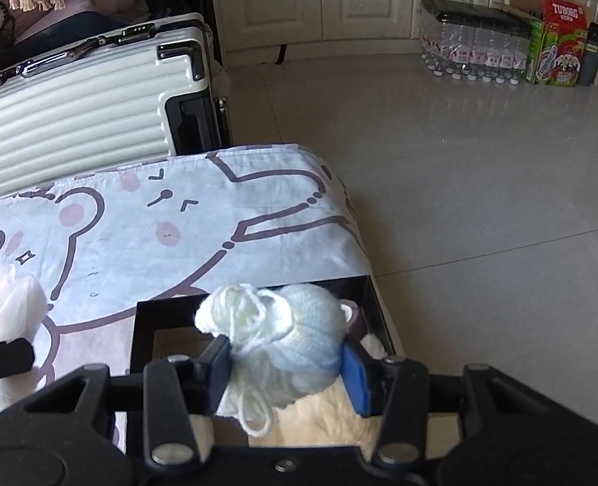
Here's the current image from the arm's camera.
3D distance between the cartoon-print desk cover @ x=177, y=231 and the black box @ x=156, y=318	16.5 centimeters
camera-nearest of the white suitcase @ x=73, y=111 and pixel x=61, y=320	Pixel x=61, y=320
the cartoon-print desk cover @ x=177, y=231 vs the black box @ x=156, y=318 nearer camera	The black box
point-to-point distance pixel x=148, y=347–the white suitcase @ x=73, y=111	38.8 centimeters
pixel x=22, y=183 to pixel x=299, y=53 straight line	107.3 centimeters
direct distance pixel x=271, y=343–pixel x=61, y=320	35.9 centimeters
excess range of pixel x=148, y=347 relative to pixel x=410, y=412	23.3 centimeters
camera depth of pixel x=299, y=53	128.9 centimeters
